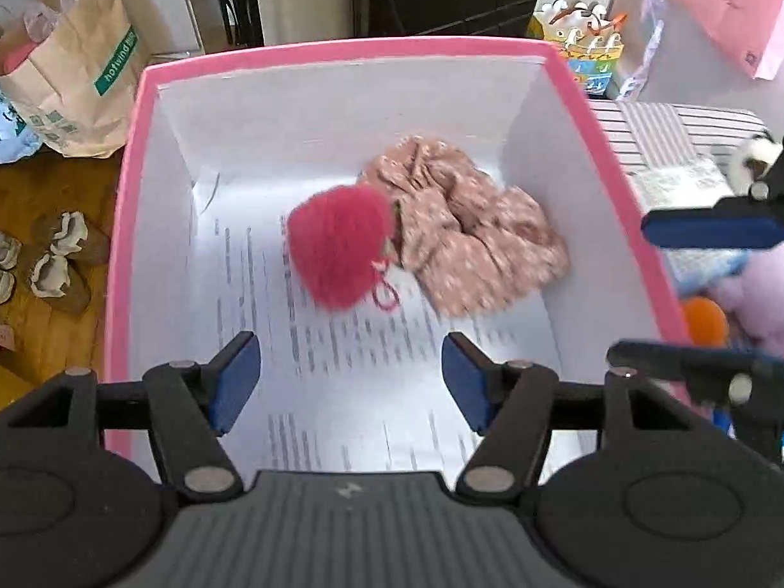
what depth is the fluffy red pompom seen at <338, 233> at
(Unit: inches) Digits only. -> 9.1
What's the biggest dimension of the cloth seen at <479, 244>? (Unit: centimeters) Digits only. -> 10.9
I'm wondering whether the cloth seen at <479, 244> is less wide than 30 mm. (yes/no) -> no
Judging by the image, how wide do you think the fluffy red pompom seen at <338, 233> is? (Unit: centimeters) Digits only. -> 5.3
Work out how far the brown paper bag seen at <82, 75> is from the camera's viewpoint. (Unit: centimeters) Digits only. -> 77.5
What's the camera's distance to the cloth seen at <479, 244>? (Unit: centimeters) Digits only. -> 24.3
